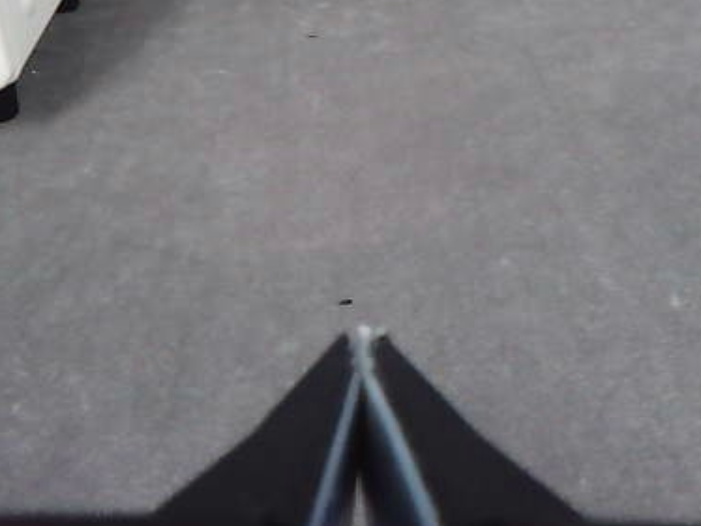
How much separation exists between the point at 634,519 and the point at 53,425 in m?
0.18

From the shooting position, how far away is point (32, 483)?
25.9 cm

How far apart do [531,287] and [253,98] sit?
19.8cm

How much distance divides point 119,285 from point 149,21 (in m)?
0.26

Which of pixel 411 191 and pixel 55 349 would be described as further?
pixel 411 191

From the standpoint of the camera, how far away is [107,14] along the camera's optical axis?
53.7 cm

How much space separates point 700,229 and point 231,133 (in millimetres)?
223

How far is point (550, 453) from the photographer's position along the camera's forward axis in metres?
0.27

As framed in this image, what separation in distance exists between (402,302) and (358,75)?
7.55 inches

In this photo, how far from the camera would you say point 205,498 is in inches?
3.32

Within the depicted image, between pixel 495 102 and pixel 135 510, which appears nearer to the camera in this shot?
pixel 135 510

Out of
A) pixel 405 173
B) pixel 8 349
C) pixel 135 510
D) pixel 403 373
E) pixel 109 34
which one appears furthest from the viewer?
pixel 109 34

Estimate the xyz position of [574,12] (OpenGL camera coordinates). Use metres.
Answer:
(0.147, 0.165, -0.542)

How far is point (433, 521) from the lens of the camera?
8.1 cm

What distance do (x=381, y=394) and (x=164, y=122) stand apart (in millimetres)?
344

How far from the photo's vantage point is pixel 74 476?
0.26 metres

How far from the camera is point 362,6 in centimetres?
55.1

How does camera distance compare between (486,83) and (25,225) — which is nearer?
(25,225)

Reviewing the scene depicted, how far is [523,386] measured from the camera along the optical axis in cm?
28.9

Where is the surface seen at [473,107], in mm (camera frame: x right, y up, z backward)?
(65, 82, -440)

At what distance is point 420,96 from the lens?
0.45 m

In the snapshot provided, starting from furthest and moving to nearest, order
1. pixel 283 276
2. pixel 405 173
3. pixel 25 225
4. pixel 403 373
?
pixel 405 173, pixel 25 225, pixel 283 276, pixel 403 373

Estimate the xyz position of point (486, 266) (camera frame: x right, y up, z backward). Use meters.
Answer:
(0.054, -0.001, -0.338)
